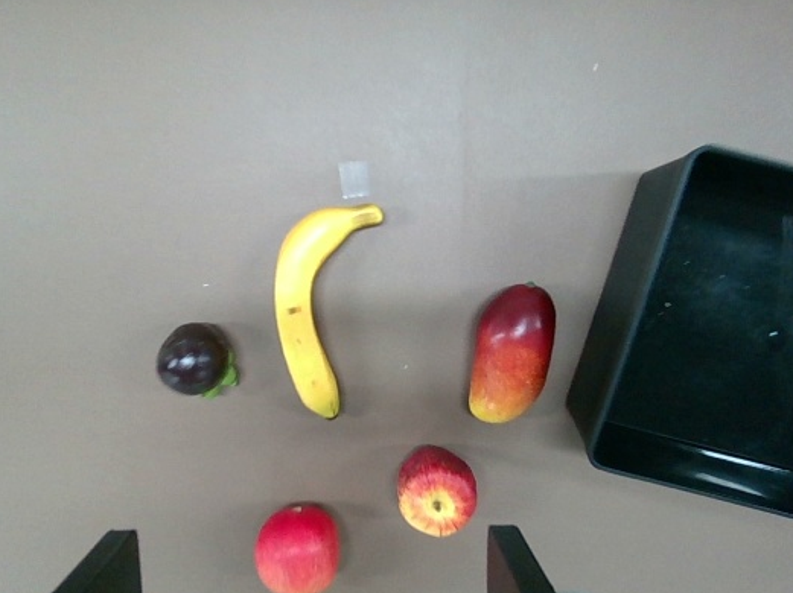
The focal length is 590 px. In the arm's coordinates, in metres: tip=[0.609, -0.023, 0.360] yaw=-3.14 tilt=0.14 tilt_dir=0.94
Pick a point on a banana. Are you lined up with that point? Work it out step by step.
Banana: pixel (311, 242)
Going straight down, the gripper lands at: (376, 307)
Offset right in the picture ≈ -0.050 m
Offset up in the picture ≈ 0.060 m
Picture right, in the arm's axes = (cos(yaw), sin(yaw)) = (cos(-3.14), sin(-3.14)) = (-1.000, -0.002)
Picture up, in the arm's axes = (-sin(yaw), cos(yaw)) = (0.002, -1.000)
Move = offset right * picture right + offset up * picture up = -0.050 * (-1.000, -0.002) + 0.060 * (0.002, -1.000) = (0.050, -0.060) m
New position = tip + move = (0.609, -0.023) + (0.050, -0.060) = (0.659, -0.083) m
Distance to move = sqrt(0.050^2 + (-0.060)^2) = 0.078 m
Lined up (within 0.02 m)? 0.078 >= 0.02, so no
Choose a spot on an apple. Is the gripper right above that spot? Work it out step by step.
Apple: pixel (436, 482)
Going straight down, the gripper lands at: (376, 307)
Offset right in the picture ≈ 0.051 m
Offset up in the picture ≈ -0.136 m
Picture right, in the arm's axes = (cos(yaw), sin(yaw)) = (cos(-3.14), sin(-3.14)) = (-1.000, -0.002)
Picture up, in the arm's axes = (-sin(yaw), cos(yaw)) = (0.002, -1.000)
Move = offset right * picture right + offset up * picture up = 0.051 * (-1.000, -0.002) + (-0.136) * (0.002, -1.000) = (-0.051, 0.136) m
New position = tip + move = (0.609, -0.023) + (-0.051, 0.136) = (0.558, 0.113) m
Distance to move = sqrt((-0.051)^2 + 0.136^2) = 0.145 m
Lined up (within 0.02 m)? 0.145 >= 0.02, so no
